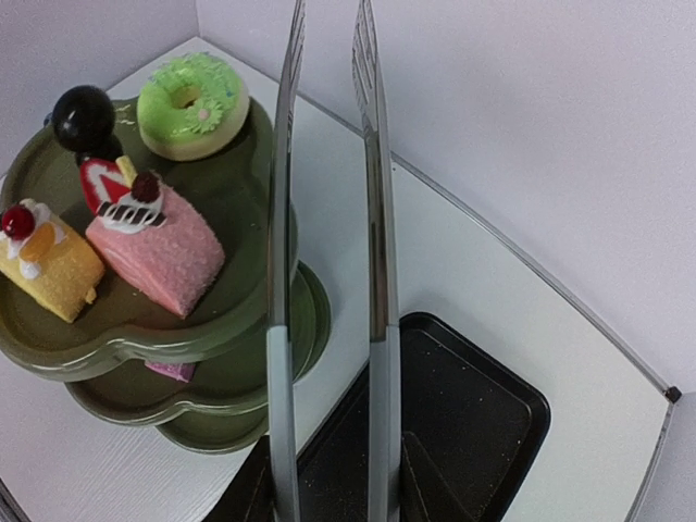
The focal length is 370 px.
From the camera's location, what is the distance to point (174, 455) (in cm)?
34.1

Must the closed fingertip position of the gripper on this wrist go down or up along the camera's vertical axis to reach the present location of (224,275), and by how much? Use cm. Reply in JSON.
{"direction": "up", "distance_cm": 4.6}

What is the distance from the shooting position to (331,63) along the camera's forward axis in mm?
494

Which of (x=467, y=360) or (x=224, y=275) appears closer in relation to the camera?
(x=224, y=275)

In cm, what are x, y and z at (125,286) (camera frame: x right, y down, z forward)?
(-10.3, 1.2, 15.9)

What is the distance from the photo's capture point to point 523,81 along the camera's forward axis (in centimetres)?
33.8

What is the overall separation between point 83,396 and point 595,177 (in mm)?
544

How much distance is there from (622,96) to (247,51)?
58.0cm

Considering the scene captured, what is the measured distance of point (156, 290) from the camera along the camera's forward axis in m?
0.15

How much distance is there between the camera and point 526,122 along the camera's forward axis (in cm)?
37.4

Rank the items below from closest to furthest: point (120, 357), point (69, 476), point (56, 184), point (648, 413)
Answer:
point (120, 357) < point (56, 184) < point (69, 476) < point (648, 413)

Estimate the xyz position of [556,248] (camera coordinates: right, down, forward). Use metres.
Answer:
(0.308, -0.019, 0.473)

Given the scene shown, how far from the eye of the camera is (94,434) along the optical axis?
331 mm

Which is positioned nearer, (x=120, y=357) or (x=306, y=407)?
(x=120, y=357)

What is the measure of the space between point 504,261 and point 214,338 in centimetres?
44.7

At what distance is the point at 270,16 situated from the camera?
489 millimetres

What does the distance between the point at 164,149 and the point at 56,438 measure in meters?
0.38

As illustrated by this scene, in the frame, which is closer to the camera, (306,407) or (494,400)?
(306,407)

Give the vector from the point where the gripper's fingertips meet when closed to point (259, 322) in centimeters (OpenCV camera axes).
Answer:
(-3.6, -2.5, 7.0)

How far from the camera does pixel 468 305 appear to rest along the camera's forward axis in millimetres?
460

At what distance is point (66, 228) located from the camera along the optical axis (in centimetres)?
13.2

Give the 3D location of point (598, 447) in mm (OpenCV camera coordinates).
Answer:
(369, 265, 400)

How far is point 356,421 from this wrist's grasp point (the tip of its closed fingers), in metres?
0.32

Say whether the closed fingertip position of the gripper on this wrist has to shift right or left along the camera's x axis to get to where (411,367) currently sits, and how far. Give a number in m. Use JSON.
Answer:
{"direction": "right", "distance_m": 0.084}

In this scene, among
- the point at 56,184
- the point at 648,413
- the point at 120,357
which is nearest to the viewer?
the point at 120,357

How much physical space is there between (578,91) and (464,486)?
0.45m

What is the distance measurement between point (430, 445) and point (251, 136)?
367 mm
